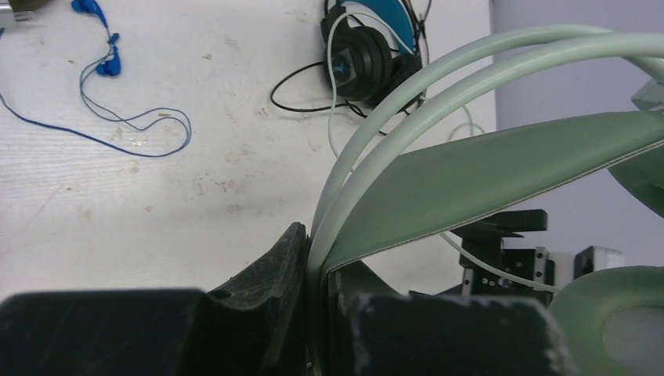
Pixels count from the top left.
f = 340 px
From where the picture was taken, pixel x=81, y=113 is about 34.9 centimetres away.
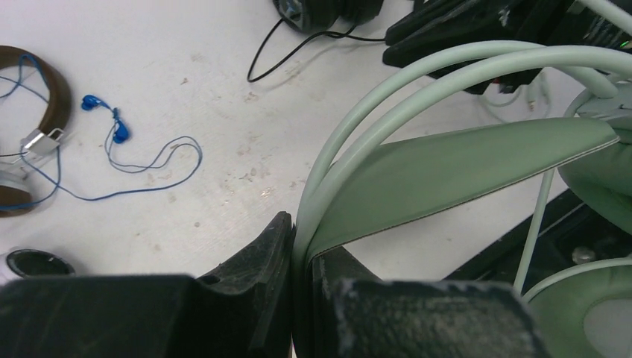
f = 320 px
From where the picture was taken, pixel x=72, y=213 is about 41.6 centimetres away.
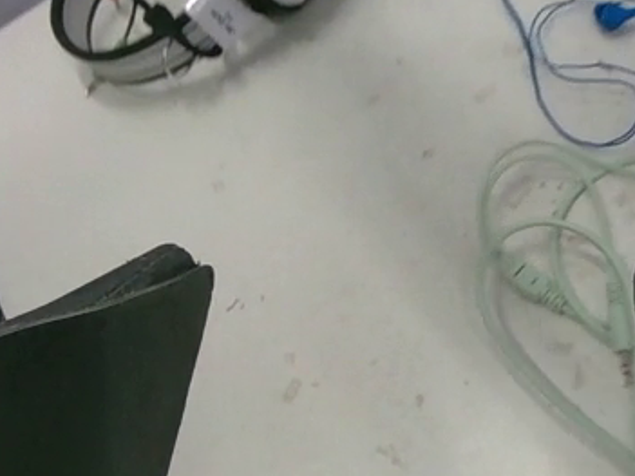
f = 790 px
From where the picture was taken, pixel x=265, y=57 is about 52.1 centimetres away.
